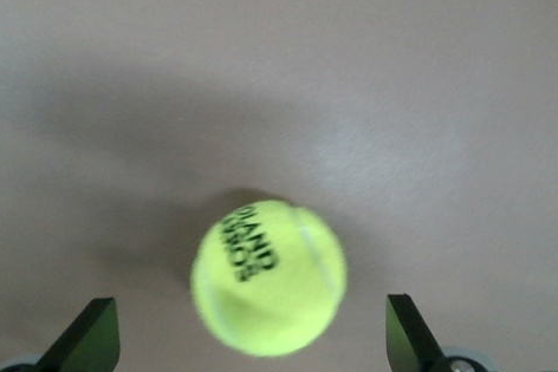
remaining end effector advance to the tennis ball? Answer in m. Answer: 0.019
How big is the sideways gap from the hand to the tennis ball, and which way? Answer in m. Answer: right 0.005
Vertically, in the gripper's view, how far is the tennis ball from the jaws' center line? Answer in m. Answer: up 0.006
